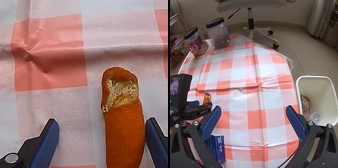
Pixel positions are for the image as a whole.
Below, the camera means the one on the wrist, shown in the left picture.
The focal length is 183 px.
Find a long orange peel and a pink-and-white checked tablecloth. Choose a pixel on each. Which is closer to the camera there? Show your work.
Long orange peel: at (123, 136), depth ≈ 10.2 cm
Pink-and-white checked tablecloth: at (106, 0), depth ≈ 13.3 cm
Depths: 10.2 < 13.3
Closer to the camera: long orange peel
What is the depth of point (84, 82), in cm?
12.5
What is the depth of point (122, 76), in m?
0.11
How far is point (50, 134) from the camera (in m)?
0.10
